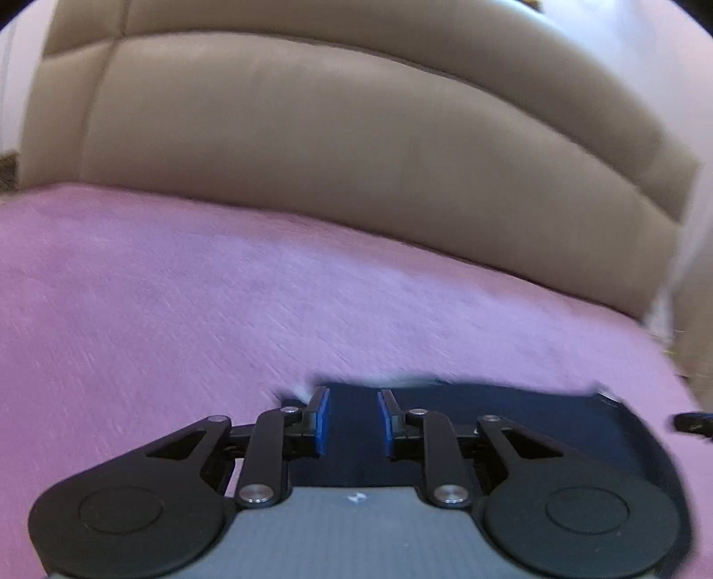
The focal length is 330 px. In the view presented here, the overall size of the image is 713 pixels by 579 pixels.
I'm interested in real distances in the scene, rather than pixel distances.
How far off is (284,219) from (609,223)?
0.77 meters

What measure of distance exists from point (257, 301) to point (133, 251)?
0.18 meters

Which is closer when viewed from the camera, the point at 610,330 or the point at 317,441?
the point at 317,441

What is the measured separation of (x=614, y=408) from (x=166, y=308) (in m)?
0.55

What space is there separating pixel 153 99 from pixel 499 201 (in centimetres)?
70.9

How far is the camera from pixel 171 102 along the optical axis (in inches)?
18.14

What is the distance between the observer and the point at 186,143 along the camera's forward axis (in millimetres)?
502

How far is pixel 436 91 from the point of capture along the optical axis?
0.49 m

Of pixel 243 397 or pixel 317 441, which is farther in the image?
pixel 243 397

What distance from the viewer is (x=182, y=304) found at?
30.1 cm

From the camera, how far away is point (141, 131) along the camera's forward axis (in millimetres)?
478

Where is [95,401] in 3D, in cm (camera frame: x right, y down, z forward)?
(-19.0, 6.5, 18.5)

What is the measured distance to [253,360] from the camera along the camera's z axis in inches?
10.79

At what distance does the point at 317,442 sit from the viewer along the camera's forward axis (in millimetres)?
99

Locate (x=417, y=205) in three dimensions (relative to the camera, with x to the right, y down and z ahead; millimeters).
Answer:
(119, -201, 589)

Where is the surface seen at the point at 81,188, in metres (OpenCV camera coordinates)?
(-0.521, -0.240, 0.444)

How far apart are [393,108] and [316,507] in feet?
1.97

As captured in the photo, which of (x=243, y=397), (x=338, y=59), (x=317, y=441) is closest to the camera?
(x=317, y=441)

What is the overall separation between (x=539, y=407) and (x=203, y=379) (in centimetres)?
32.7

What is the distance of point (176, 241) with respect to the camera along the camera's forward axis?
386 mm

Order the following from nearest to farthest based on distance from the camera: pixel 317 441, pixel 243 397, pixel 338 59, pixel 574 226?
1. pixel 317 441
2. pixel 243 397
3. pixel 338 59
4. pixel 574 226

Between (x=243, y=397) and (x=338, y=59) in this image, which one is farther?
(x=338, y=59)

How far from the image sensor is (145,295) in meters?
0.29
